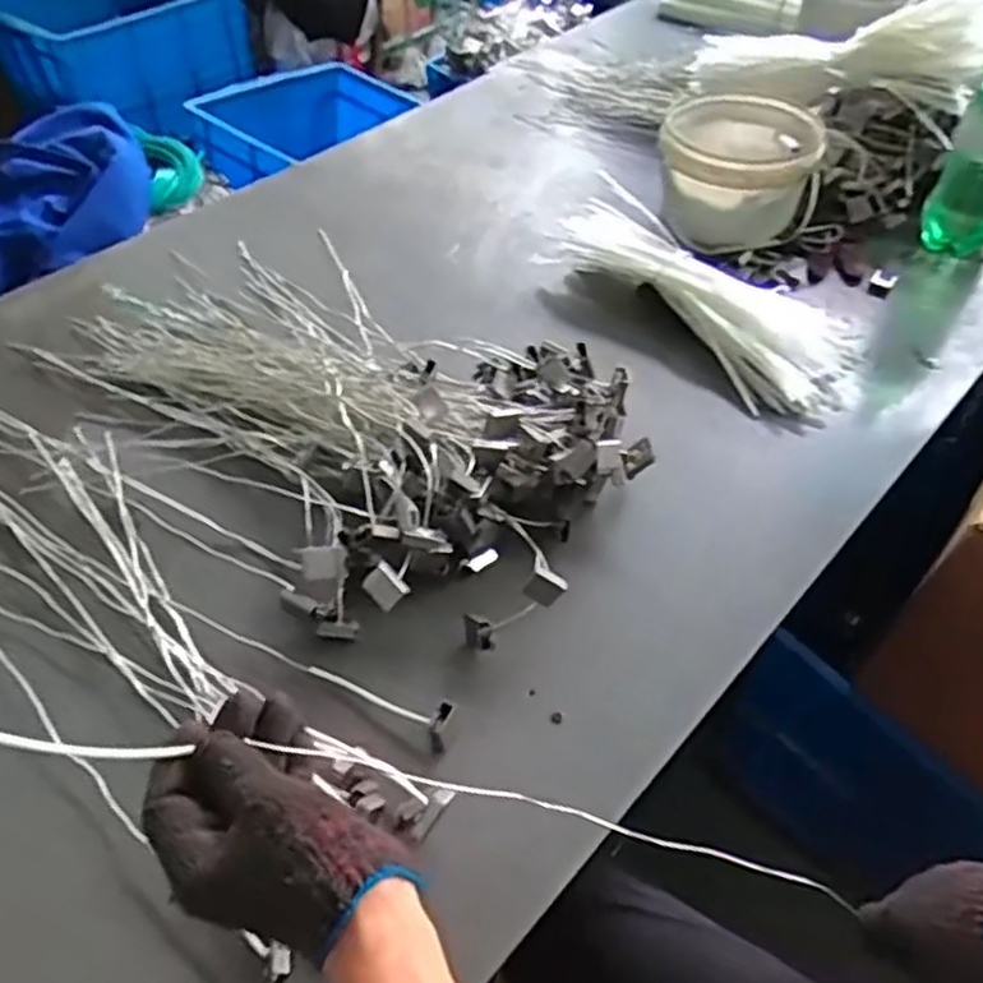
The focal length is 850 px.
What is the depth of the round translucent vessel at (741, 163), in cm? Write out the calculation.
Opposite edges: (657, 143), (827, 143)
True size ≈ 23.6 cm
Size in pixels = 827 − 657 = 170 px
Depth = focal length × true size / size in pixels = 850 × 23.6 / 170 = 118.0 cm
